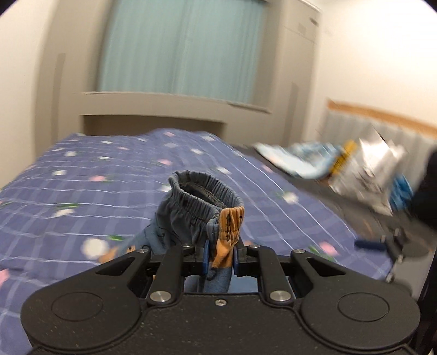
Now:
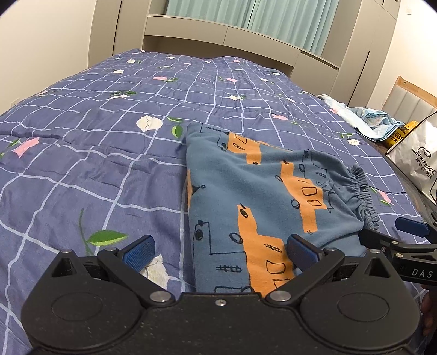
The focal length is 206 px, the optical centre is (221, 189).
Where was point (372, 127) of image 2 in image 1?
[312, 164]
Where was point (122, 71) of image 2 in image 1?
[63, 172]
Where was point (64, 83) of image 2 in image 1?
[14, 191]
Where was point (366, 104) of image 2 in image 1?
[302, 137]
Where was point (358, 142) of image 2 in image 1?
[294, 197]
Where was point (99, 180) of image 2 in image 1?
hidden
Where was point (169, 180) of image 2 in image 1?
hidden
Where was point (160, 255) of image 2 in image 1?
out of view
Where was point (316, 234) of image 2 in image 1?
hidden
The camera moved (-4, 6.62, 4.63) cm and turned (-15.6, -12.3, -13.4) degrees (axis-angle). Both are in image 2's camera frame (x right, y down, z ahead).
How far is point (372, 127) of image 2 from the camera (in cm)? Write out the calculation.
In image 1: (312, 164)
Lens distortion: too large to triangulate
Depth by eye ~ 93.7 cm
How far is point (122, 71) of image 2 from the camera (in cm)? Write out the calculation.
In image 1: (63, 172)
Lens distortion: too large to triangulate
Depth by eye ~ 52.2 cm
